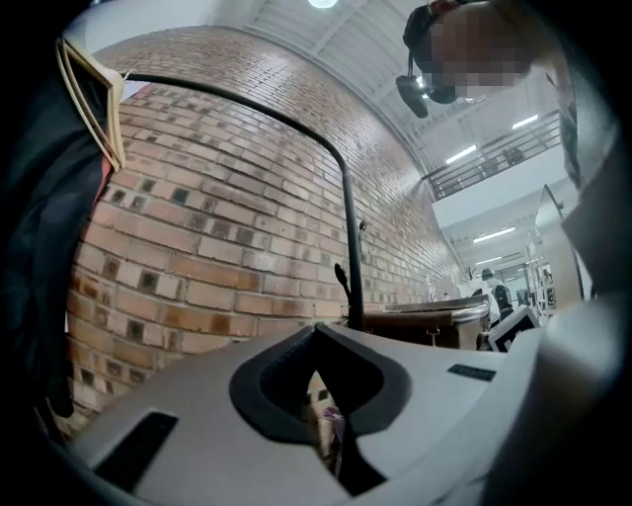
how far away is pixel [250, 248] from the camera in this shot
Tell me briefly. Answer: Roughly 0.405 meters from the viewpoint.
how far away is pixel [314, 232] from the camera in this shot
Tell me briefly. Answer: Roughly 0.561 meters from the viewpoint.
how far away is pixel [414, 271] from the camera in this shot
Tell me briefly. Answer: Roughly 1.079 meters from the viewpoint.
